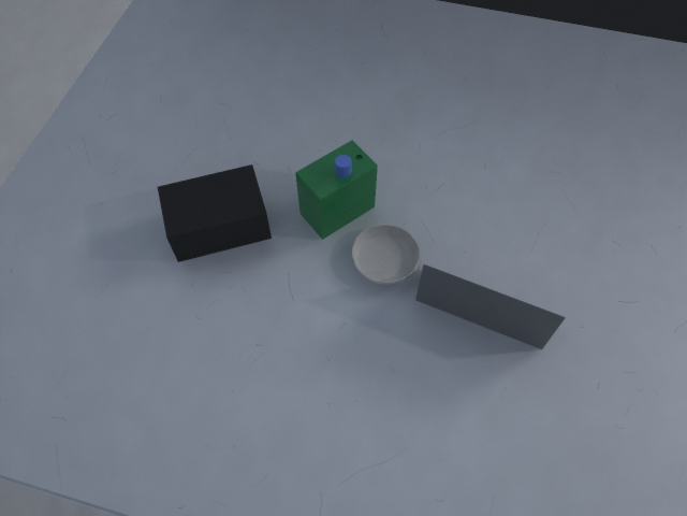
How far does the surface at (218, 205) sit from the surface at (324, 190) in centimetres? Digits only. 11
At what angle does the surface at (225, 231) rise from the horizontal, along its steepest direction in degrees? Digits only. 90
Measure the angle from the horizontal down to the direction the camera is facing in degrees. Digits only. 59
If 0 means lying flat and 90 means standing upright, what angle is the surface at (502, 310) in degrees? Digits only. 90
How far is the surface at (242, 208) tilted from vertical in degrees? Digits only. 90
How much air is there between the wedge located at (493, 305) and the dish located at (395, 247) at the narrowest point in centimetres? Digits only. 1
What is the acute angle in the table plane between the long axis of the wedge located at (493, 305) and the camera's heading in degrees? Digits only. 66
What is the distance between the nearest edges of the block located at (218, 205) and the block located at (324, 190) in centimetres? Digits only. 4
